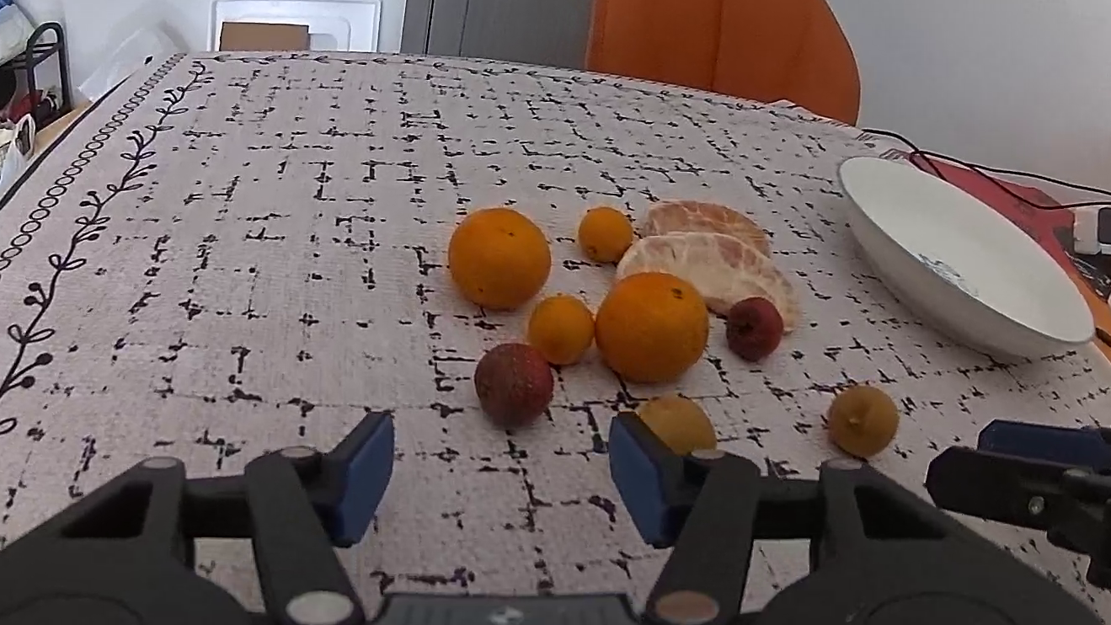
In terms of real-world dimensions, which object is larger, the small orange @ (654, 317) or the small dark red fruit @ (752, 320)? the small orange
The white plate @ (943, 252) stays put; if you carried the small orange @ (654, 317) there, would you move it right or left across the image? right
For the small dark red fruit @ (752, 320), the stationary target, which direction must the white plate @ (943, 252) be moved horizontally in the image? left
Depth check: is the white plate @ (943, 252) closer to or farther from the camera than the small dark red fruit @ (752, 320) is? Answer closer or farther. farther
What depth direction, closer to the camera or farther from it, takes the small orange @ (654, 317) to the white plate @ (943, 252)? farther
